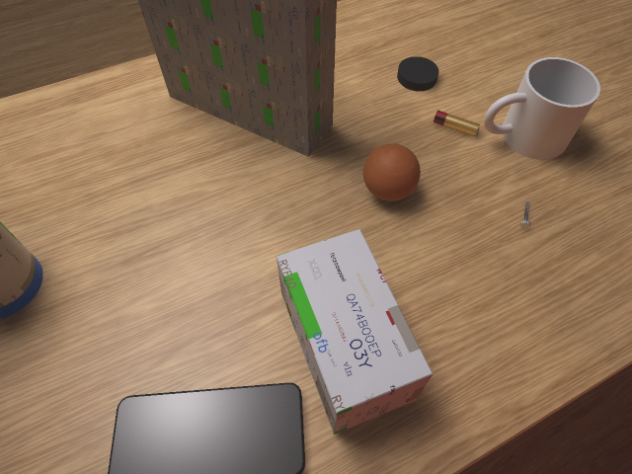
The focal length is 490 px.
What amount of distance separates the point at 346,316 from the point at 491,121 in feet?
0.931

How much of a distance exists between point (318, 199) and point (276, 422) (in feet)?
0.726

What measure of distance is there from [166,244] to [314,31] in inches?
9.37

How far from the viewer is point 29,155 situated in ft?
1.760

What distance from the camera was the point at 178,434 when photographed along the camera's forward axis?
0.378 metres

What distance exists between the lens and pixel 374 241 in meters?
0.477

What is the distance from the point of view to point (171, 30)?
0.489 m

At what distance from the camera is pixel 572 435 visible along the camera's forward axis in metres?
1.136

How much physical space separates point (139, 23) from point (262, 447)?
198.8 centimetres

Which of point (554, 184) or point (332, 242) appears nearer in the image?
point (332, 242)

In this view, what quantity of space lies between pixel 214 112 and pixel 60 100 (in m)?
0.183

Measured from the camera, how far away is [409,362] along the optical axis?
33.9 cm

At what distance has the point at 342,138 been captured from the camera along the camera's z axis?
0.549 m

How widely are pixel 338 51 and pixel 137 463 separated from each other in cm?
50.6

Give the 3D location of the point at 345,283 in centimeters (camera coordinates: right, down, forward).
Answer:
(2.2, 3.5, 37.1)

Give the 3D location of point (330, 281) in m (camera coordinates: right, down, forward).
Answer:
(0.011, 0.034, 0.372)

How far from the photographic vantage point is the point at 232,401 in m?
0.390

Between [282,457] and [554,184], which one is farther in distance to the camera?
[554,184]

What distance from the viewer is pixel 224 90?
0.519 m

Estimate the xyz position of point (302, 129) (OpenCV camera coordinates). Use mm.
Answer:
(-13, -110, 503)
